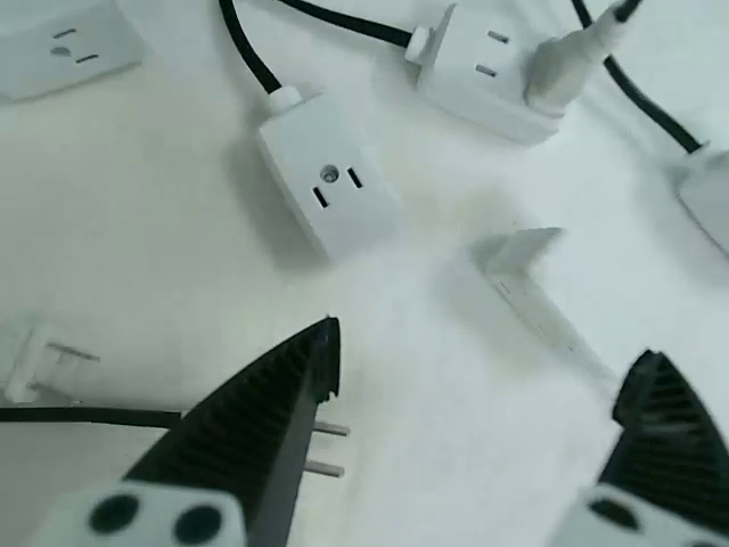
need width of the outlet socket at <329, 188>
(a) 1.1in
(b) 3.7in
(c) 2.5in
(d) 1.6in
a
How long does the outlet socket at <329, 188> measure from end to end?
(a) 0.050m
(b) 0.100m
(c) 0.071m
a
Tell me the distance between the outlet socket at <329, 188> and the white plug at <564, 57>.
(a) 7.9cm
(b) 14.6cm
a
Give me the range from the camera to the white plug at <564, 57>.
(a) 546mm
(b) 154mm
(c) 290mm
b
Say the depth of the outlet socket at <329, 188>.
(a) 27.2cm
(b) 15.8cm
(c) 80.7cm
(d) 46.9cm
b
